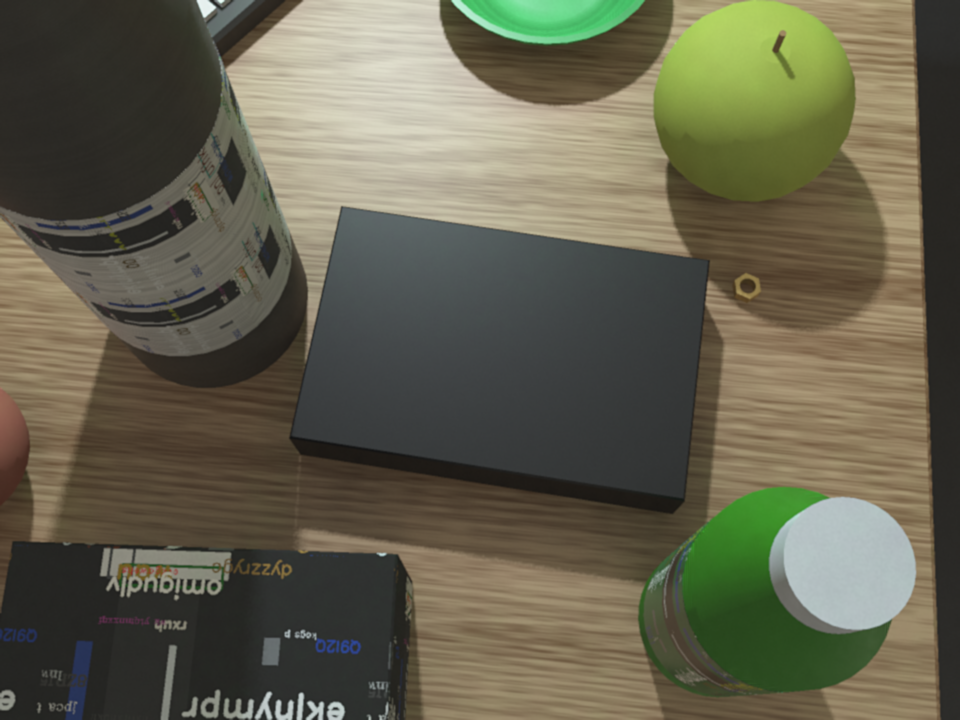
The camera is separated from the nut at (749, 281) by 43.2 cm.
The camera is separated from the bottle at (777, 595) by 25.6 cm.
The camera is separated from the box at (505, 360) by 39.5 cm.
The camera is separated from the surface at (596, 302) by 40.3 cm.
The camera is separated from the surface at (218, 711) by 31.3 cm.
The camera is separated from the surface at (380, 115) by 45.9 cm.
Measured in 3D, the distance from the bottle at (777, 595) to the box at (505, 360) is 16.2 cm.
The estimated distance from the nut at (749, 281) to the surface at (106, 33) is 27.6 cm.
